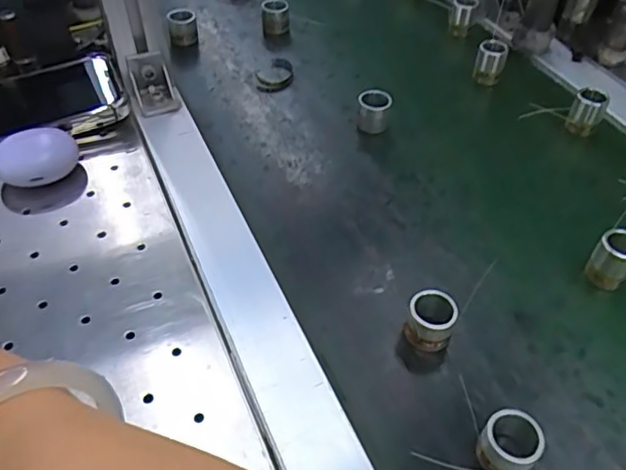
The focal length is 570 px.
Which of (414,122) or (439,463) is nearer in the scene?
(439,463)

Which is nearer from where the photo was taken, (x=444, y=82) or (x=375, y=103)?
(x=375, y=103)

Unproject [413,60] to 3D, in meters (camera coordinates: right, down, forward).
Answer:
(0.090, -0.157, 0.518)

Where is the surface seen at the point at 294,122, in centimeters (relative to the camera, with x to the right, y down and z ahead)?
(-1.4, -8.6, 44.1)

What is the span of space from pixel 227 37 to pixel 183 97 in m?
0.092

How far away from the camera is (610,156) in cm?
42.3

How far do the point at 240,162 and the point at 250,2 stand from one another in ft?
0.713

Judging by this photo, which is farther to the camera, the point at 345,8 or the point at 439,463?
the point at 345,8

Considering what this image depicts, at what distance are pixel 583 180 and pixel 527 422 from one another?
0.709ft

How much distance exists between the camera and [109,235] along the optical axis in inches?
13.80

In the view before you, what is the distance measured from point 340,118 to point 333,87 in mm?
37

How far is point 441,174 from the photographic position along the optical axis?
0.403 meters

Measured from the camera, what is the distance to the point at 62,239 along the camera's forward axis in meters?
0.350

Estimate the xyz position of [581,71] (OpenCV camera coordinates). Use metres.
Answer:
(0.231, -0.141, 0.494)

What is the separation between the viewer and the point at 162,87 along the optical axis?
0.435 meters

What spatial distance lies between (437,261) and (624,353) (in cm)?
11.2

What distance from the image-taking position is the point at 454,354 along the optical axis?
0.311 metres

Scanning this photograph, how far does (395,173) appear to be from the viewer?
0.402 m

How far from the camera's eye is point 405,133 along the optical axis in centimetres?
42.9

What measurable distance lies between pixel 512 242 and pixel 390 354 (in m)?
0.119

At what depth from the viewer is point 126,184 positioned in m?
0.380

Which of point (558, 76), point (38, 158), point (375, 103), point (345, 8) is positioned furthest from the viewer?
point (345, 8)

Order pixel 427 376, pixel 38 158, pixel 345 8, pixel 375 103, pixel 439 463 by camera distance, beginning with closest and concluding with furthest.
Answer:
pixel 439 463 < pixel 427 376 < pixel 38 158 < pixel 375 103 < pixel 345 8
